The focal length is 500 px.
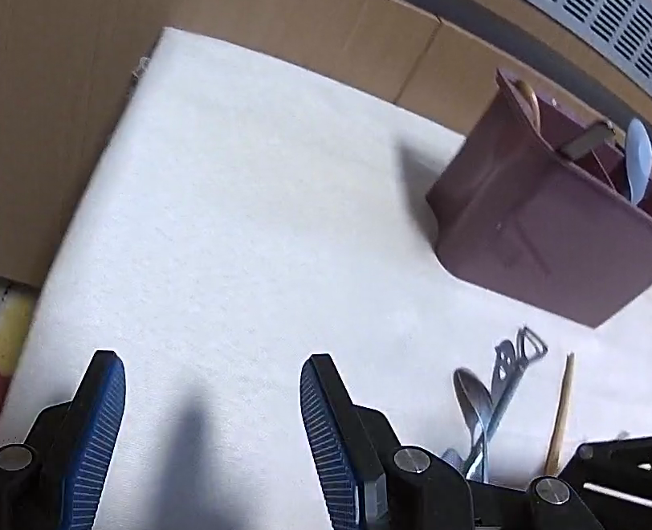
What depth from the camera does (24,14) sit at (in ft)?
1.016

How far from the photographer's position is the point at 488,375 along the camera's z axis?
26.7 centimetres

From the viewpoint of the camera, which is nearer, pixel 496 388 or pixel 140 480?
pixel 140 480

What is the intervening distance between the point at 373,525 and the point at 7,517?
0.058 m

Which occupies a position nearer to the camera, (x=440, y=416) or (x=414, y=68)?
(x=440, y=416)

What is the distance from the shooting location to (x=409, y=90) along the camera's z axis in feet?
1.343

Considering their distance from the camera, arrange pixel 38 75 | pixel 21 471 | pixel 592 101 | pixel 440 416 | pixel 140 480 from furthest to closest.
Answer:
pixel 592 101 > pixel 38 75 > pixel 440 416 > pixel 140 480 > pixel 21 471

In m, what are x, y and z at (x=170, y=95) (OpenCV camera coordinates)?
(-0.093, -0.104, 0.280)

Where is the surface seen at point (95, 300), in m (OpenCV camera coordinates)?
(-0.091, 0.015, 0.182)

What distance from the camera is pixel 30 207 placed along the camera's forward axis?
479 millimetres

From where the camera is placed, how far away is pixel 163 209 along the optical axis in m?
0.226

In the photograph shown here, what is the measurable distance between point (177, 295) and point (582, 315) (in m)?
0.295

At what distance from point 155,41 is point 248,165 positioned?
0.168 meters

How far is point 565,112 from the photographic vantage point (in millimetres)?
300

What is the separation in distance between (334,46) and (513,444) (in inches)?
12.35

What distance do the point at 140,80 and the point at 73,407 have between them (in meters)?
0.247

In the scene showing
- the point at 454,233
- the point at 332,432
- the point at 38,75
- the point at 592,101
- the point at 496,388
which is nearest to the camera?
the point at 332,432

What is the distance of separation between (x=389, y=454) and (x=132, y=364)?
123 mm

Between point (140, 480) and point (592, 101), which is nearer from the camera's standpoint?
point (140, 480)

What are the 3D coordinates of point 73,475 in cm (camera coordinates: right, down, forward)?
(-4.0, 3.7, 7.0)

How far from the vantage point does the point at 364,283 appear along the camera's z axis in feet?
0.860

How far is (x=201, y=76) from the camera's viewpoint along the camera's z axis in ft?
1.007

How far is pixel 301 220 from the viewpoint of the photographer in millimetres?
268
